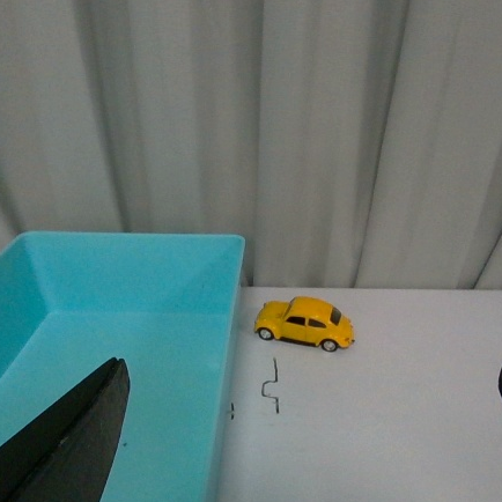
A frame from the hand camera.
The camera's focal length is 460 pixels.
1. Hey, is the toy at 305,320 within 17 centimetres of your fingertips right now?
nope
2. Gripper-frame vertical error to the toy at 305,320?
down by 21.7 centimetres
